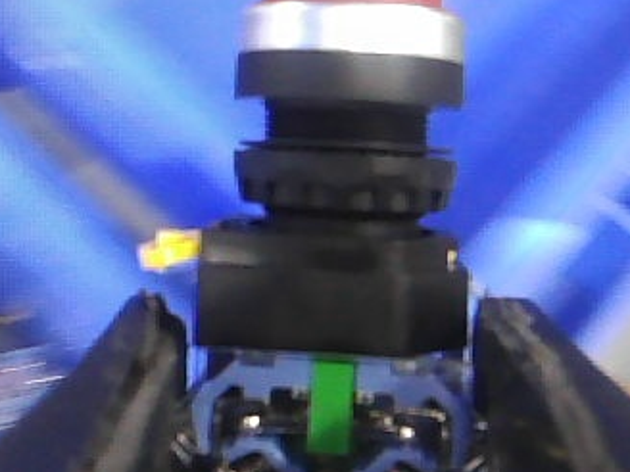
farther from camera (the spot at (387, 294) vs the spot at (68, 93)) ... The spot at (68, 93)
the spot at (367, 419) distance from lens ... 11.1 cm
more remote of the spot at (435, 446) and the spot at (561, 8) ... The spot at (561, 8)
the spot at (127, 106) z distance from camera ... 29.2 cm
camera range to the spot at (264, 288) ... 11.0 cm
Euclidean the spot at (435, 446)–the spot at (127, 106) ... 20.4 cm
